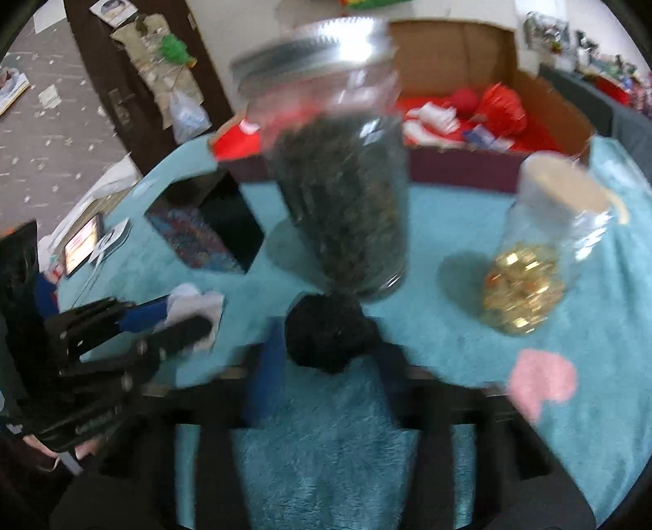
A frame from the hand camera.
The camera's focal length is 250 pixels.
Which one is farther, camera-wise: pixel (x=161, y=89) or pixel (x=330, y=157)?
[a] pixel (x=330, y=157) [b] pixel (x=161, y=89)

[b] pixel (x=161, y=89)

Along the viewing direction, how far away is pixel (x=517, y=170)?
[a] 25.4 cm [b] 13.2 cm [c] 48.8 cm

[b] 13.2 cm

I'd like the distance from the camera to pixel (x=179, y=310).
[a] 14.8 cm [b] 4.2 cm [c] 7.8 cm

[a] 14.8 cm

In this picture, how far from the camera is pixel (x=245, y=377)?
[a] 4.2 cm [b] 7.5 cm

[b] 7.5 cm

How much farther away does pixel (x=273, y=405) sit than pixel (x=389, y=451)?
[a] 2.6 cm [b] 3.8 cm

[a] 2.6 cm

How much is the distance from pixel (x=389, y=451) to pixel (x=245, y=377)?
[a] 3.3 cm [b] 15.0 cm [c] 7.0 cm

[c] 7.0 cm

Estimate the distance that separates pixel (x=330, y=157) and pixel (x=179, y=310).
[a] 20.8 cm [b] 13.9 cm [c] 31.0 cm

[b] 13.9 cm

